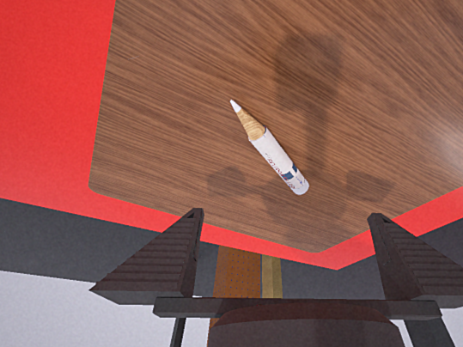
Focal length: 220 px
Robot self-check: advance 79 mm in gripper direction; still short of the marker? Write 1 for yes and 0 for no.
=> 0
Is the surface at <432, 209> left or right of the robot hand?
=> Right
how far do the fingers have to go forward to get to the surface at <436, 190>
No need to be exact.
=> About 65 mm
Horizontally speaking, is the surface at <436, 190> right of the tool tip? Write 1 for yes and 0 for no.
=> 1
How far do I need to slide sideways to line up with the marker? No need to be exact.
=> 7 mm left
